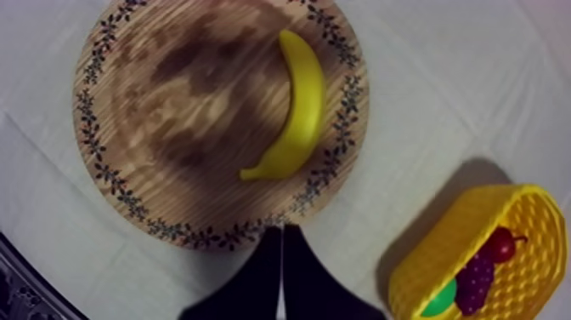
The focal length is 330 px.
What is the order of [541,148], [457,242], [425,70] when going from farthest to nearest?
[541,148], [425,70], [457,242]

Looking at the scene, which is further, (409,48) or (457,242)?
(409,48)

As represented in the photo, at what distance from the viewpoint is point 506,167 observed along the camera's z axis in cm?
36.1

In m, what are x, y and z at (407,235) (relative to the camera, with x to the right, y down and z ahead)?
(0.127, 0.083, 0.351)

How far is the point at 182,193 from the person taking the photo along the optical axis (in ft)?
1.02

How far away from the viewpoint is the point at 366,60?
32.4 cm

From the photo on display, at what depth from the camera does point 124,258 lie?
12.30 inches

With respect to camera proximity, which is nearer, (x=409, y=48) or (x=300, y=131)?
(x=300, y=131)

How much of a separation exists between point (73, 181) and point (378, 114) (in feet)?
1.10

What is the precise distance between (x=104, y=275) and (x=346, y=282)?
27.3 cm

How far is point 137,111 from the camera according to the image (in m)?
0.30

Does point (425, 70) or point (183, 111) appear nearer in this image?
point (183, 111)

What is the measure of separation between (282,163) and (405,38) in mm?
191

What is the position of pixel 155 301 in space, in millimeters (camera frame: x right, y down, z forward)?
(-155, 156, 321)

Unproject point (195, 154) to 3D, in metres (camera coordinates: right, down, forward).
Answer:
(-0.097, -0.007, 0.310)

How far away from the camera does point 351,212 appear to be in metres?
0.34

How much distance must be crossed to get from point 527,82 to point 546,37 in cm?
9.4

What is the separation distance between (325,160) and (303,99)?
6.6cm

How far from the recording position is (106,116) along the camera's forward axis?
0.961ft

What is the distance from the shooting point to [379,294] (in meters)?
0.36

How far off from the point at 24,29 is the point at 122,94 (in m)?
0.17

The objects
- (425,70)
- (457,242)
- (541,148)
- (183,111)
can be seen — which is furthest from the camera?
(541,148)

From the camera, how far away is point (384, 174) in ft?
1.11
